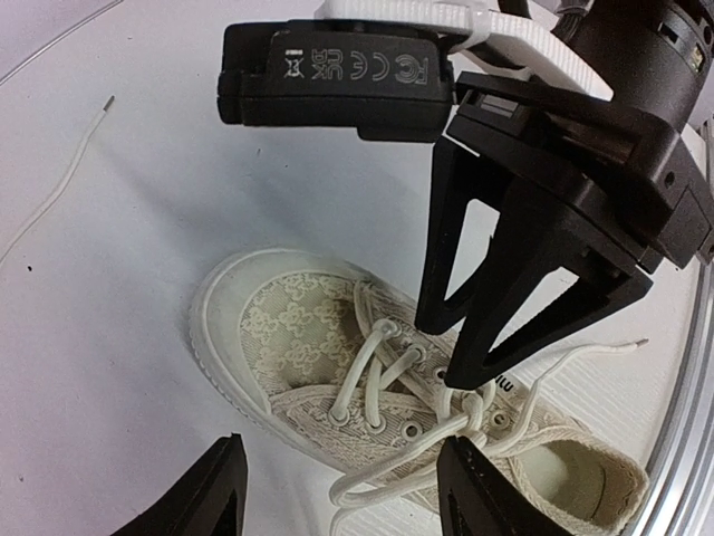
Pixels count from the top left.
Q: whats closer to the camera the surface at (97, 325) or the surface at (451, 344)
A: The surface at (451, 344)
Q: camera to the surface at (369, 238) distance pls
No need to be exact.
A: About 240 mm
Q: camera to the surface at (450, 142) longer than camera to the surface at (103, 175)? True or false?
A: False
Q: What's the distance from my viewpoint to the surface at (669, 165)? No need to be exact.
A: About 59 mm
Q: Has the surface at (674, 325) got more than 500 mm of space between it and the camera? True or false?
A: False
